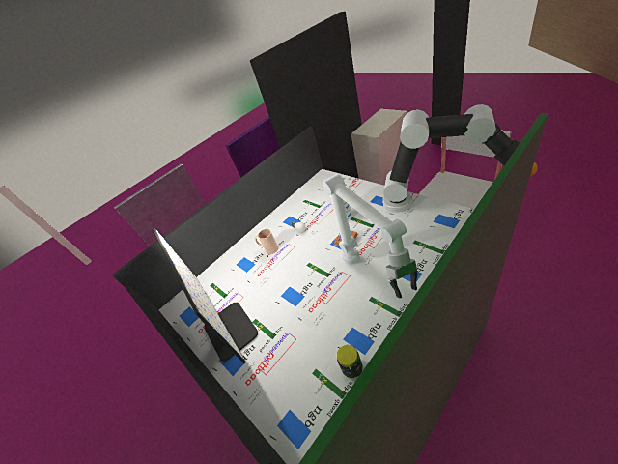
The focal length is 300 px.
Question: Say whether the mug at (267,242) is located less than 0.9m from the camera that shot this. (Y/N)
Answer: N

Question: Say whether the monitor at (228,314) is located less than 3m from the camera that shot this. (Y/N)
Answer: Y

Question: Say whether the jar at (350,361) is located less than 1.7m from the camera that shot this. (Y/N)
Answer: Y

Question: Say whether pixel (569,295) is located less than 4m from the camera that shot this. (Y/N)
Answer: Y

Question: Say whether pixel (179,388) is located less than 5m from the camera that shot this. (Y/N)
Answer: Y

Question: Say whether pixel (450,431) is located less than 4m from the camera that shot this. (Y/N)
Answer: Y

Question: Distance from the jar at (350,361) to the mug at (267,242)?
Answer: About 0.69m

